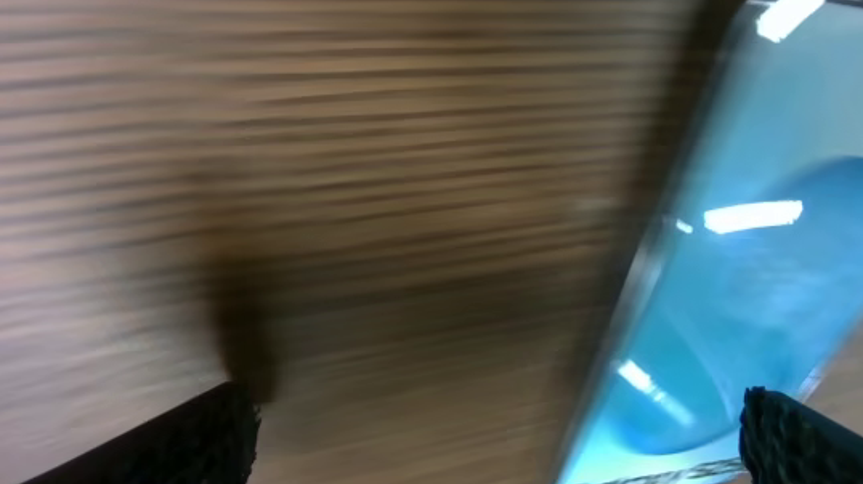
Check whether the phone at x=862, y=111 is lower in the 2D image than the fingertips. No.
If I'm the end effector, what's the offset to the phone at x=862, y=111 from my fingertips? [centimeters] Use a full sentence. The move that takes the tool tip to the phone at x=862, y=111, in its own frame, is 6.4 cm right, 5.1 cm up and 2.1 cm forward.
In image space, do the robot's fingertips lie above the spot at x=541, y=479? Yes.
